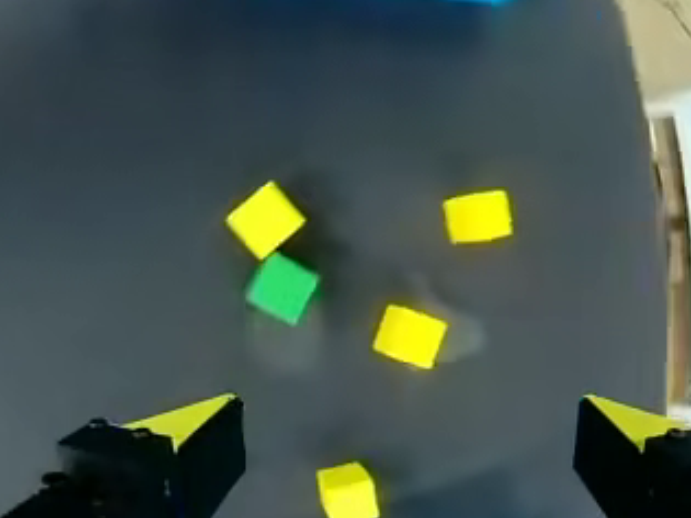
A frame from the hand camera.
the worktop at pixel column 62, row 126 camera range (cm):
24.7
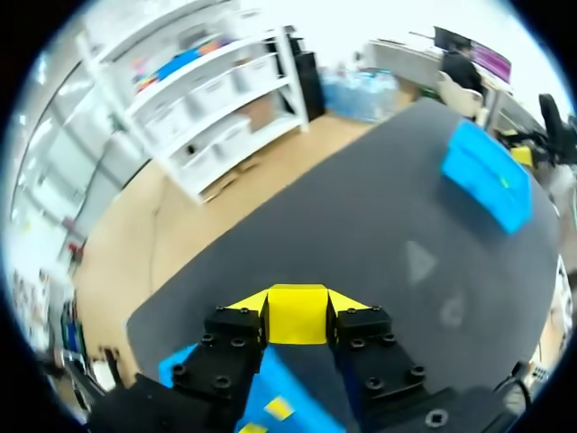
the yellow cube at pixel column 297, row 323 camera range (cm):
10.8
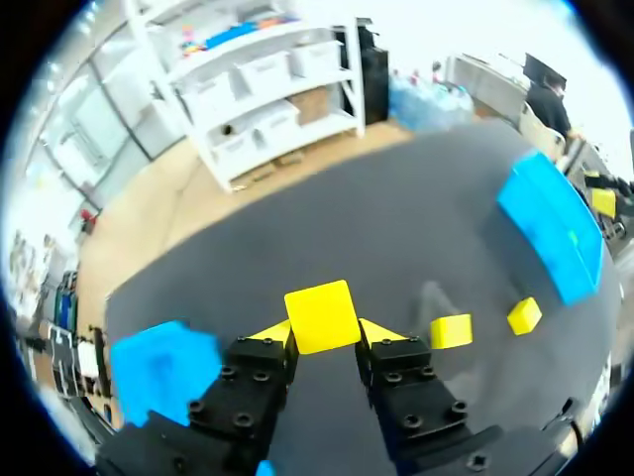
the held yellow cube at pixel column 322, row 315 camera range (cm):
10.6
